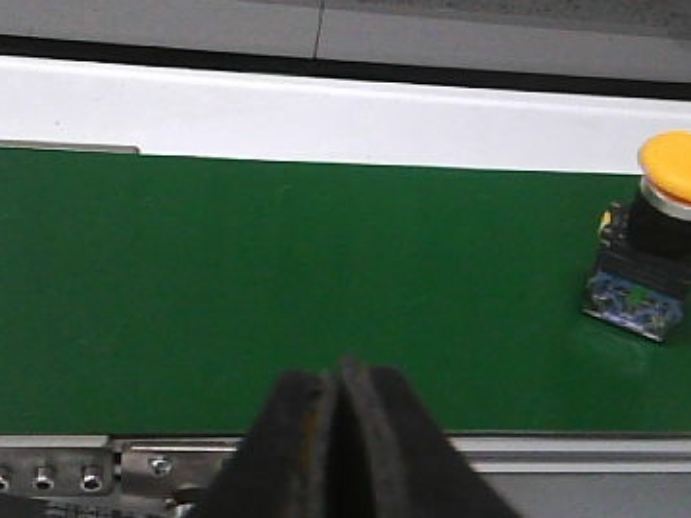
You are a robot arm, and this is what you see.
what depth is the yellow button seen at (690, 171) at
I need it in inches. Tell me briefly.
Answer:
The depth of the yellow button seen at (690, 171) is 13.2 inches.
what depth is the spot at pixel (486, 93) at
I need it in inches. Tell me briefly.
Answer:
The depth of the spot at pixel (486, 93) is 24.5 inches.
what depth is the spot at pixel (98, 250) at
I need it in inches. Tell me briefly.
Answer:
The depth of the spot at pixel (98, 250) is 14.5 inches.
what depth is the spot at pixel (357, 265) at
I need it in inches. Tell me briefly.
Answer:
The depth of the spot at pixel (357, 265) is 15.1 inches.
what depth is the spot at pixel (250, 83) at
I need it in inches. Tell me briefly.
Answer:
The depth of the spot at pixel (250, 83) is 23.3 inches.
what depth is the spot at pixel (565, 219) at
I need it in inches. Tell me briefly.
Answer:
The depth of the spot at pixel (565, 219) is 16.6 inches.
